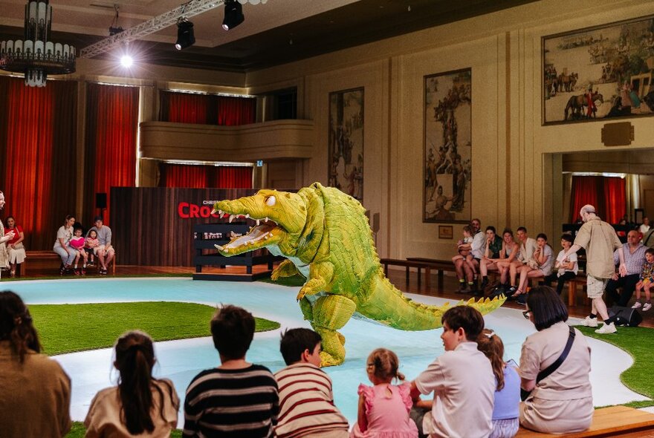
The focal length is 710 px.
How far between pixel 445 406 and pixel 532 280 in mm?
10652

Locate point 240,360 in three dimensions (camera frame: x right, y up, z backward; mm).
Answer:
(-334, -547, -2723)

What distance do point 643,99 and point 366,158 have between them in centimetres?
703

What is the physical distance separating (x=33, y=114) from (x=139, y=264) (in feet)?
17.5

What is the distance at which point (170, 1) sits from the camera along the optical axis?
15.4 meters

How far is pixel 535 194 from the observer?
13.5 meters

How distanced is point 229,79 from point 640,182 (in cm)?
1196

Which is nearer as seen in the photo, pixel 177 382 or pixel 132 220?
pixel 177 382

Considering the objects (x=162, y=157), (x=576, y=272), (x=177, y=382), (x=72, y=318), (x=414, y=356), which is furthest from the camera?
(x=162, y=157)

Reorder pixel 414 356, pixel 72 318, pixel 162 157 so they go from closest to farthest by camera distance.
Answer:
pixel 414 356
pixel 72 318
pixel 162 157

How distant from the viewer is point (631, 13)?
11992mm

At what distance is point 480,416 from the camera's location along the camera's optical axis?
127 inches

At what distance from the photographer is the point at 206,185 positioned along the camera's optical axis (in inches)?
816

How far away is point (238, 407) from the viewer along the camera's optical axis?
263 cm

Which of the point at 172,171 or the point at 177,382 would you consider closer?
the point at 177,382

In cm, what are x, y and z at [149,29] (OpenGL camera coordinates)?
(-377, 403, -1495)

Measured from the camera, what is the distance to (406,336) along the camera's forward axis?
7945 mm

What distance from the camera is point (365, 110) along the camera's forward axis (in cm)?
1738

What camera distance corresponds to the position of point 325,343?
6074 mm

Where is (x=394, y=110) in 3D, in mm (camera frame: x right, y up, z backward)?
(1584, 2565, -16609)

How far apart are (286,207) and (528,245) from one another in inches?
260

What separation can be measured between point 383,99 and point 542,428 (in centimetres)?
1369

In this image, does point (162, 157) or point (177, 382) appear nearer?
point (177, 382)
